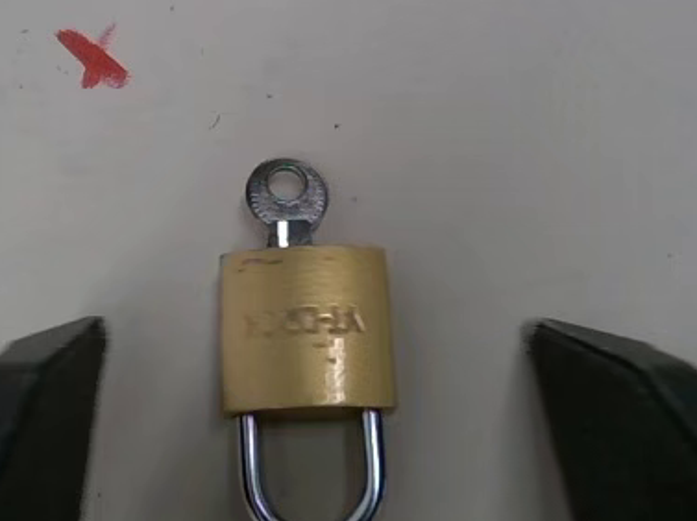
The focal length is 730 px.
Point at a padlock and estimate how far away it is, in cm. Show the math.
Pixel: (304, 305)
Endpoints: (223, 360), (391, 354)
Span in pixels = √((391 - 223)² + (360 - 354)²) = 168 px
True span ≈ 2.3 cm
Distance from the camera = focal length × true span / span in pixels = 730 × 2.3 / 168 = 10.0 cm
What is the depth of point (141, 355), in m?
0.106
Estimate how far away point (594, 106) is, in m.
0.114
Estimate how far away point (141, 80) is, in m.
0.122
